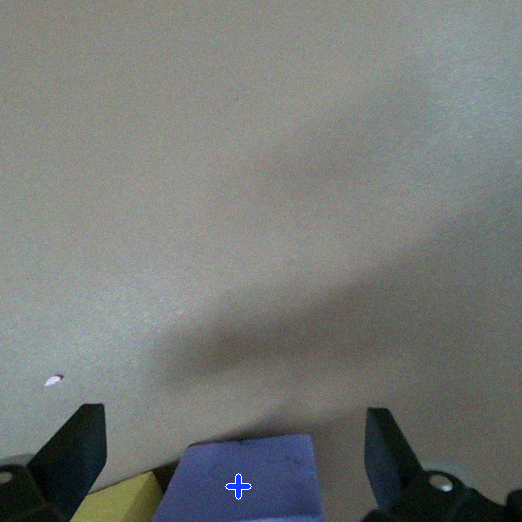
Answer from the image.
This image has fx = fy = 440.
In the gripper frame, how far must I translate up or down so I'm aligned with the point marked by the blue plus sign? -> Down 24 mm.
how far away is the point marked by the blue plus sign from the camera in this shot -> 169 mm.
